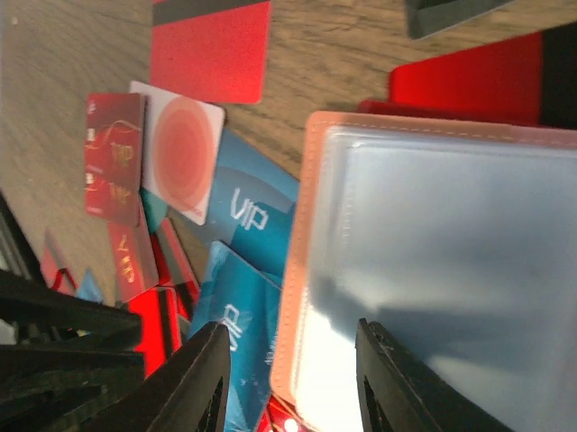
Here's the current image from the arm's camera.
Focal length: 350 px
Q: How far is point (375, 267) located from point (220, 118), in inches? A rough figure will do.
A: 4 in
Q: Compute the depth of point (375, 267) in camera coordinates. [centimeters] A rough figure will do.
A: 10 cm
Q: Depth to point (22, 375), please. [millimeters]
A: 107 mm
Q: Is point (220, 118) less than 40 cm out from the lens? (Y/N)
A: Y
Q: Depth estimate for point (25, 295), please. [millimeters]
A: 130 mm
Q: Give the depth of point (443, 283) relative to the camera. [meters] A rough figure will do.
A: 0.09 m
